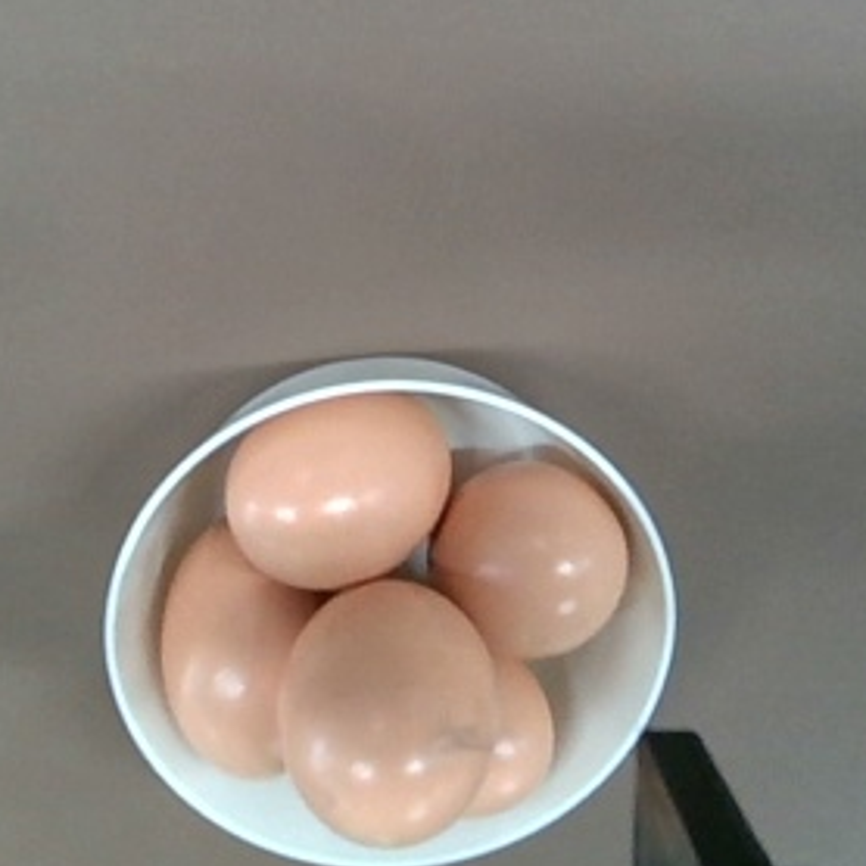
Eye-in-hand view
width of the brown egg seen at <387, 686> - 4.0 cm
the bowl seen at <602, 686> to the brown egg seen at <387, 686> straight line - 6.7 cm
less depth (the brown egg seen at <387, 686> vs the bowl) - the brown egg
